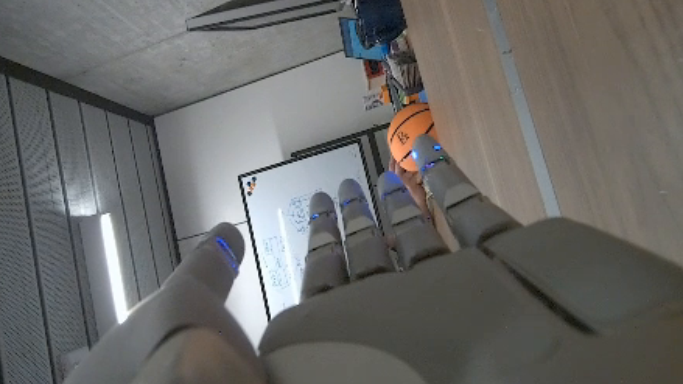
distance from camera to the spot at pixel 36,285? Use m. Leave out the unit. Answer: 1.259
Depth to the spot at pixel 576,59, please. Use m. Leave out the unit. Answer: 0.198
By how much does the camera's distance to the spot at pixel 333,108 exceed its distance to the spot at pixel 595,92? Use m. Leave out the unit. Answer: 2.009
Could you check which is nearer to the camera, the spot at pixel 453,97 or the spot at pixel 69,86? Answer: spot at pixel 453,97
